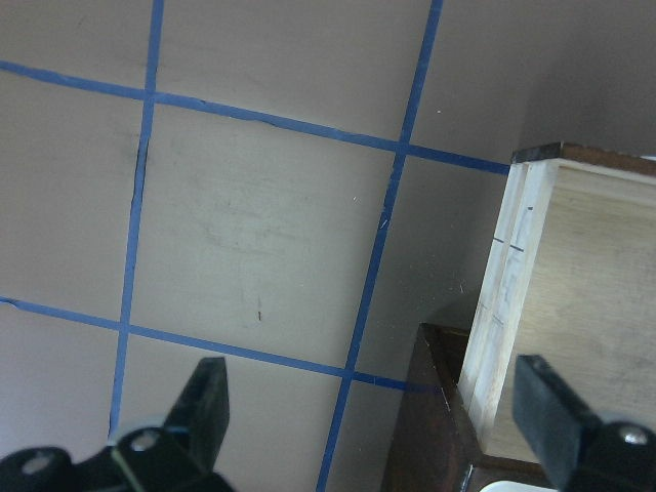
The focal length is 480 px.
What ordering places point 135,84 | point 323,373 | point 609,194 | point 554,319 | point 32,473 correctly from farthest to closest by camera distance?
point 323,373
point 135,84
point 554,319
point 609,194
point 32,473

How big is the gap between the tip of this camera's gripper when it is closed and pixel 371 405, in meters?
0.364

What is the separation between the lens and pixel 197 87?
0.432 m

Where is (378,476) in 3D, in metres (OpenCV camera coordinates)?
(0.046, 0.250, 0.518)

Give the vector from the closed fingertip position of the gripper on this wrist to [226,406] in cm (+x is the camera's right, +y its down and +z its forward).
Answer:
(-4.4, 1.0, -1.6)

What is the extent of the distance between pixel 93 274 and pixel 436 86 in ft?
1.229

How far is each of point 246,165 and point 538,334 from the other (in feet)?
0.937

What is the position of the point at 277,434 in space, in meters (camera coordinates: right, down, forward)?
(-0.063, 0.202, 0.511)

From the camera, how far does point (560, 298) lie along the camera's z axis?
324 millimetres

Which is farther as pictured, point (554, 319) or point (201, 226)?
point (201, 226)

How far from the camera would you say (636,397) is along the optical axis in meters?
0.345

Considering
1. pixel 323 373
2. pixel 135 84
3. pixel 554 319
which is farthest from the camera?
pixel 323 373

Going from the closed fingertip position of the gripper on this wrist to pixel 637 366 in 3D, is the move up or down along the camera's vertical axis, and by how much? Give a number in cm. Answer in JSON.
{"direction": "down", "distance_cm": 4.8}

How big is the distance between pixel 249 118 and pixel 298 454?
1.156ft

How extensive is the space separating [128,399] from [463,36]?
1.596 ft

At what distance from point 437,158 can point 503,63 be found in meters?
0.098

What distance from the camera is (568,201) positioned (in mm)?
303

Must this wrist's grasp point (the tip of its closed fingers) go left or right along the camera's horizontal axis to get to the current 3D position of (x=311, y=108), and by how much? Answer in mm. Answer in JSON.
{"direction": "left", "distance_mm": 34}

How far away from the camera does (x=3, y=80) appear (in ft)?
1.434

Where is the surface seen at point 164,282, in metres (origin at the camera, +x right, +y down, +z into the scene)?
(-0.171, 0.037, 0.476)

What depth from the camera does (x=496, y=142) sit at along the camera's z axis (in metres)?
0.433

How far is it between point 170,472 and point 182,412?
28 mm

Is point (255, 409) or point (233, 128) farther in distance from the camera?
point (255, 409)

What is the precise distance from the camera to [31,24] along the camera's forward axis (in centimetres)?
42.5

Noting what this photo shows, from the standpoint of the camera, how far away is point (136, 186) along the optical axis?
45.5 centimetres

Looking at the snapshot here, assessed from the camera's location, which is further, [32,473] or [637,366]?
[637,366]

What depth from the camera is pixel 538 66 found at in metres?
0.417
